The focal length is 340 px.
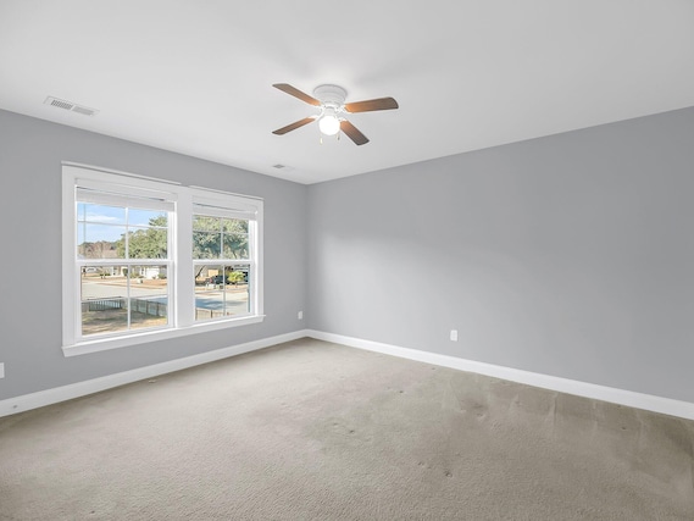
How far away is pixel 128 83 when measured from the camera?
2.50 metres

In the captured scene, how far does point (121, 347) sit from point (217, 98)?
8.78 ft

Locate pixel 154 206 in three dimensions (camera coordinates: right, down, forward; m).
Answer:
(-2.13, -0.60, 3.91)

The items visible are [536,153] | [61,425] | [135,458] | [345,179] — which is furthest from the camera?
[345,179]

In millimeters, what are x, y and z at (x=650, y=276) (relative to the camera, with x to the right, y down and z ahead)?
(2628, 137, 2820)

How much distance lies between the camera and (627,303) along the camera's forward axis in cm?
293

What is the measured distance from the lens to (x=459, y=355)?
13.1ft

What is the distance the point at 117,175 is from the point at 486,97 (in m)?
3.59

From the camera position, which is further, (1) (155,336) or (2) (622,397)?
(1) (155,336)

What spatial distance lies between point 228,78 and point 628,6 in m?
2.34

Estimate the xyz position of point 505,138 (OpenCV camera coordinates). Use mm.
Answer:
(1647, -1262, 3452)

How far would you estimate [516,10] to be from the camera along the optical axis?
1.67m

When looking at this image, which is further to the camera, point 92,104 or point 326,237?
point 326,237

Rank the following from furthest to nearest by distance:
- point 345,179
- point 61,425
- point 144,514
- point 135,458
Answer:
point 345,179 → point 61,425 → point 135,458 → point 144,514

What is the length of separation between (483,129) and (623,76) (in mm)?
1149

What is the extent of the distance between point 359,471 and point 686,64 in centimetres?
331

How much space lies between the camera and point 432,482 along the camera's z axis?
2002 mm

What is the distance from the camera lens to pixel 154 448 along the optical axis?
2440 mm

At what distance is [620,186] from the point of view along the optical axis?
9.73 ft

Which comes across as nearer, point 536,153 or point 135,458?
point 135,458

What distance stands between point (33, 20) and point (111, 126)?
153 cm

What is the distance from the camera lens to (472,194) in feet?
12.8

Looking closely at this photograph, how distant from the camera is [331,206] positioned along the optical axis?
530 centimetres
